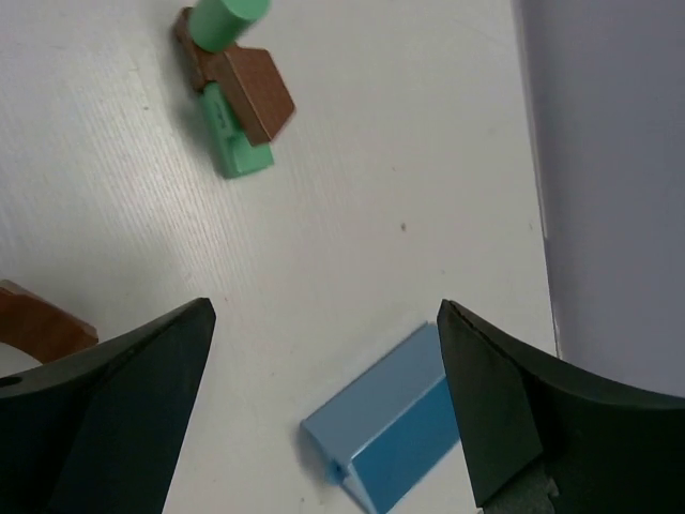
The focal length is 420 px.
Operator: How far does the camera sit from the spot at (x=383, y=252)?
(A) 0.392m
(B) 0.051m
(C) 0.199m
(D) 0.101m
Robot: A
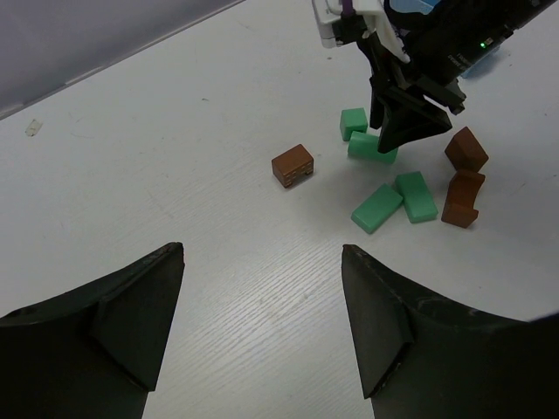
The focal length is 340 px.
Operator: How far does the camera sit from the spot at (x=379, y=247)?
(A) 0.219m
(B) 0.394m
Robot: B
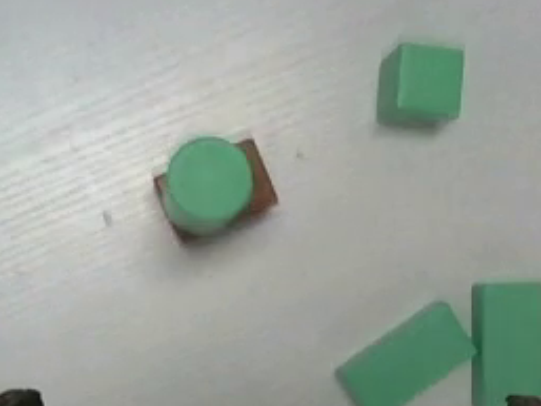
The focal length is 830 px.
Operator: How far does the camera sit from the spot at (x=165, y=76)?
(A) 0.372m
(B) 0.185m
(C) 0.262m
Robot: A
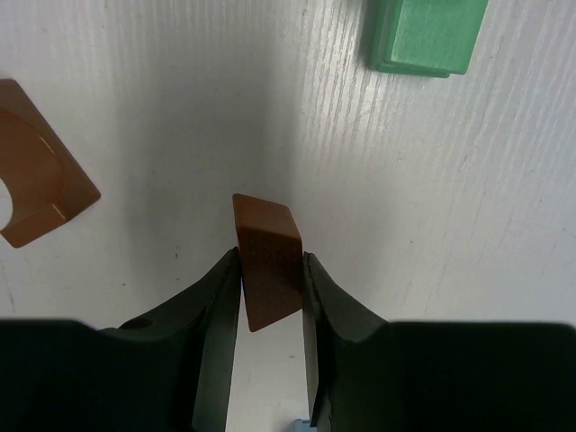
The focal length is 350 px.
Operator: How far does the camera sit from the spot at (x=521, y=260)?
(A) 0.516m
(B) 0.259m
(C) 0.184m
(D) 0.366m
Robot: C
